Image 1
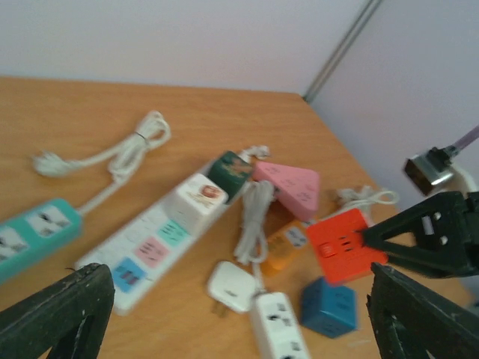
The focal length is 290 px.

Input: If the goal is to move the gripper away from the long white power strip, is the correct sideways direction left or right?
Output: right
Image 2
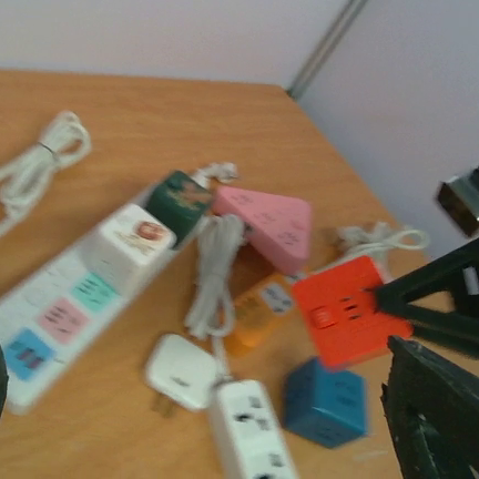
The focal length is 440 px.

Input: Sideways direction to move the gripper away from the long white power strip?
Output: right
